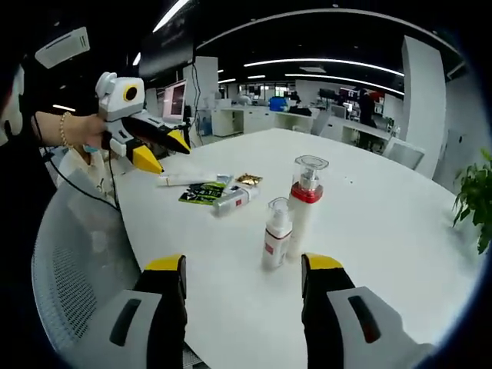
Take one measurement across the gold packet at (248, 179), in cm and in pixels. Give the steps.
Physical size ~ 6.6 cm
Opposite edges: (238, 176), (258, 182)
Apparent size = sqrt((258 - 238)**2 + (182 - 176)**2) = 21 px
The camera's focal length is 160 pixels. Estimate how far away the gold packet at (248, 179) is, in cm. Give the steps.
Distance from the camera = focal length * physical size / apparent size = 160 * 6.6 / 21 = 50.3 cm
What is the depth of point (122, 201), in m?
0.406
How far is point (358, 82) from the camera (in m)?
3.649
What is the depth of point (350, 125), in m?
1.994
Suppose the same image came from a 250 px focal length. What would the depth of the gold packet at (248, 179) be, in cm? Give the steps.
Distance from the camera = focal length * physical size / apparent size = 250 * 6.6 / 21 = 78.6 cm
